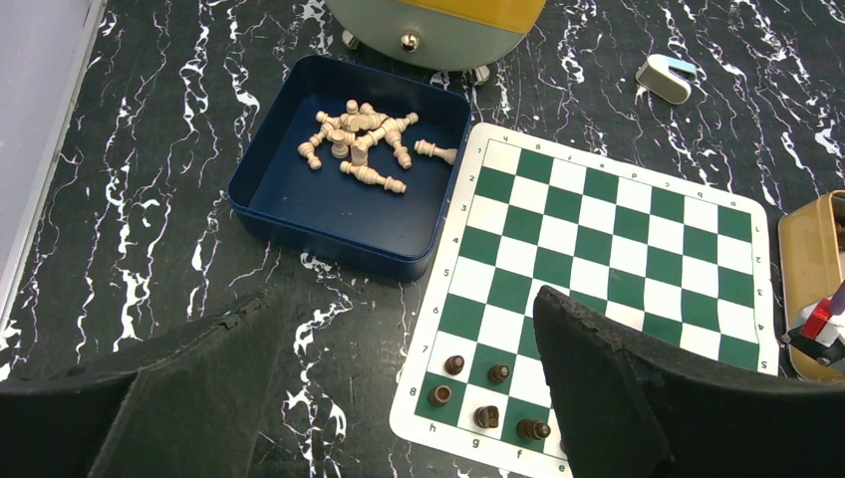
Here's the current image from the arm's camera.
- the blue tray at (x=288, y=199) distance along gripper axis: 22.2 centimeters
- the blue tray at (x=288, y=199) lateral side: Left
